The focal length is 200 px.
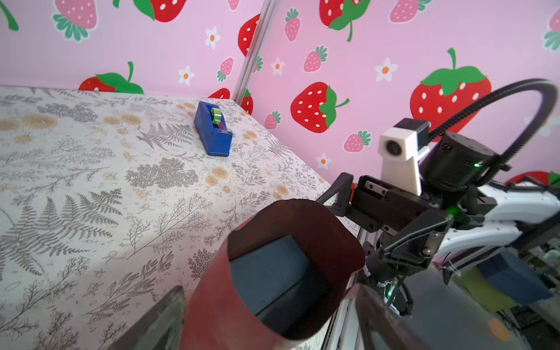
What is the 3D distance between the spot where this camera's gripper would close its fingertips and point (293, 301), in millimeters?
128

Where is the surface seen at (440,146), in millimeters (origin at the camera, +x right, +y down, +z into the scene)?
(235, -48, 271)

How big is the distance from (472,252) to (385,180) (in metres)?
0.62

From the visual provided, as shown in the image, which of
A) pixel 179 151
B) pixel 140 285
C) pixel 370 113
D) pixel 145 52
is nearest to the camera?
pixel 140 285

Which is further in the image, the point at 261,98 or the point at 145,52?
the point at 261,98

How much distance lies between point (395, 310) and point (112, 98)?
0.83 metres

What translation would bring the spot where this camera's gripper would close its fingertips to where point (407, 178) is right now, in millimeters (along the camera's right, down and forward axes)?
(172, -57, 152)

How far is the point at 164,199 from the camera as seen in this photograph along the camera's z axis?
363 millimetres

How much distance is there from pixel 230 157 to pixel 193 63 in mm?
367

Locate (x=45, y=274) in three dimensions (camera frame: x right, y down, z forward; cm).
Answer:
(-26.0, 9.7, 22.4)

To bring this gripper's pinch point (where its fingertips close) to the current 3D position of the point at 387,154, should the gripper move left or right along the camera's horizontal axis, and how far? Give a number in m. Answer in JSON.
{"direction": "right", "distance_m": 0.144}

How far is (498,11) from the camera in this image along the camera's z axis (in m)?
0.47

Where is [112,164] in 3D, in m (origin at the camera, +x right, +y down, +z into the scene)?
(-0.295, -0.033, 0.363)

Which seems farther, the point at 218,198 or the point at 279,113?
the point at 279,113

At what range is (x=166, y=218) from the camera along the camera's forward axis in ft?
1.12

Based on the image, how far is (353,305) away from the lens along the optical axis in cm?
39.8

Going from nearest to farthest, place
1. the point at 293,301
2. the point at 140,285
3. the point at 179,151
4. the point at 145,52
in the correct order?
the point at 293,301, the point at 140,285, the point at 179,151, the point at 145,52

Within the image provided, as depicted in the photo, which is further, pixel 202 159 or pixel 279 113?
pixel 279 113

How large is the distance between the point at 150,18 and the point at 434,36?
0.76 meters

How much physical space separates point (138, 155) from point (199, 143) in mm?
157

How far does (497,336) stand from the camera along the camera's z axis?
1.827 feet

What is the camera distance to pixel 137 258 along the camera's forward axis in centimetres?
27.8

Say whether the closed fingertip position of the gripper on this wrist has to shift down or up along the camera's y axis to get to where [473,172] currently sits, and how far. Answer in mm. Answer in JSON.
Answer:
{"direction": "up", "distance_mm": 65}

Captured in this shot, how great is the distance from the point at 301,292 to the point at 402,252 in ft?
0.39

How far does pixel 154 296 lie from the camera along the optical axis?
0.26 m

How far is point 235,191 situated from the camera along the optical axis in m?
0.47

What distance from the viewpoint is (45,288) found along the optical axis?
8.51 inches
